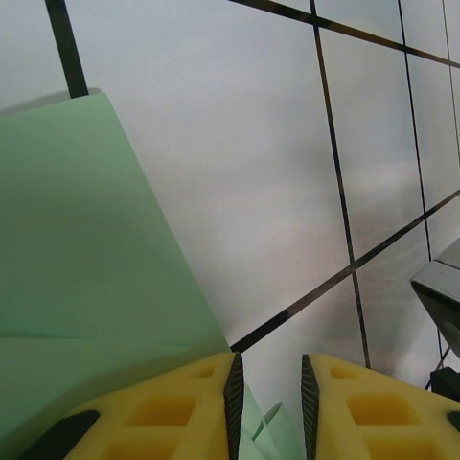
What's the fingertip-to-target distance if the target is the green paper @ (71, 254)?
The distance separating the green paper @ (71, 254) from the fingertips is 5.3 centimetres.

